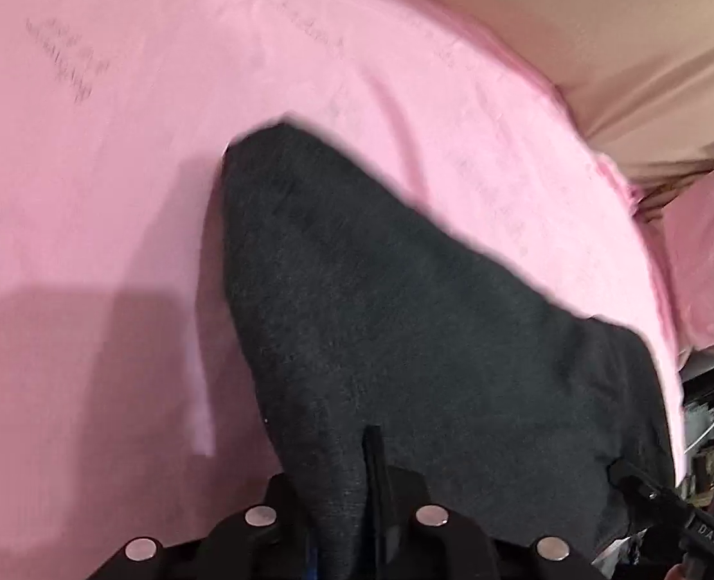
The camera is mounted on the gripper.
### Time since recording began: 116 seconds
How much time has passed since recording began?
116 seconds have passed since recording began.

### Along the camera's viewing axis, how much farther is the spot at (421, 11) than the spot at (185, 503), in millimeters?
Roughly 307mm

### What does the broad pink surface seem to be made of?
It seems to be made of fabric.

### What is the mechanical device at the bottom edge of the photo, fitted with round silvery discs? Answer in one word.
Gripper

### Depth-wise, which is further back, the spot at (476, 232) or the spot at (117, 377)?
The spot at (476, 232)

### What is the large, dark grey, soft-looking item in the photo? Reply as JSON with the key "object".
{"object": "cloth"}

